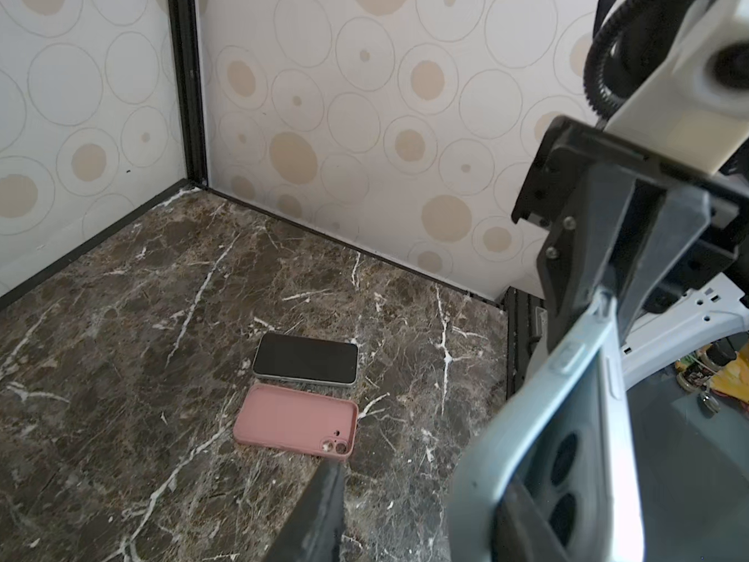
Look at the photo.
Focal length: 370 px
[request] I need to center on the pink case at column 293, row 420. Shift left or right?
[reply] left
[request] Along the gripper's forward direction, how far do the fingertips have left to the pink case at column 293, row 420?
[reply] 288 mm
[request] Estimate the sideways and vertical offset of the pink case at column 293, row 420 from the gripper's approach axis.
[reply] left 156 mm, down 301 mm
